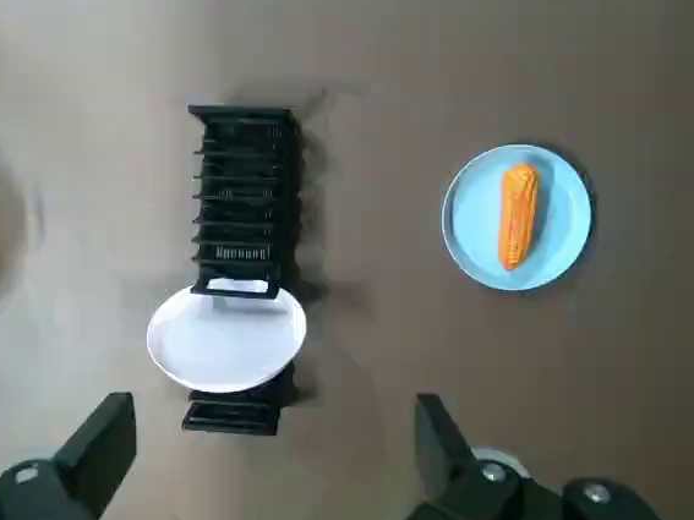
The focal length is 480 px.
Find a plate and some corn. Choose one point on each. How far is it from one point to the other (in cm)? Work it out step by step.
Plate: at (471, 202), depth ~ 61.4 cm
Corn: at (520, 180), depth ~ 56.7 cm
Gap across the image ~ 4.9 cm
Depth gap = 61.4 - 56.7 = 4.7 cm
Total distance = sqrt(gap across the image**2 + depth gap**2) = sqrt(4.9**2 + 4.7**2) = 6.8 cm
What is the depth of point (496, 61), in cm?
59.9
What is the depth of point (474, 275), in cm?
61.5
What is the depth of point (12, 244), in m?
0.667
